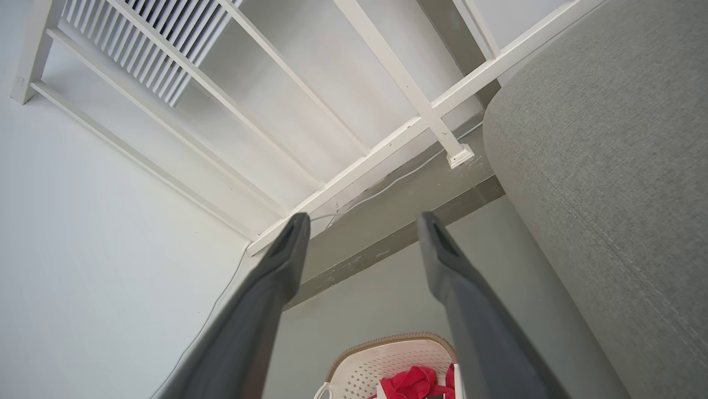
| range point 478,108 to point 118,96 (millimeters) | 1173 |
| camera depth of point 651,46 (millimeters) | 221 |
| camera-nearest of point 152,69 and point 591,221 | point 591,221 |
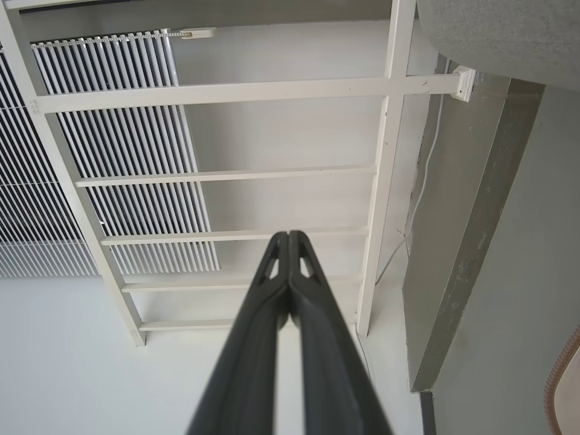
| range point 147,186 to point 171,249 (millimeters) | 238 |
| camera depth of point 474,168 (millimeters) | 663 |
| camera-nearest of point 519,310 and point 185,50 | point 519,310 |
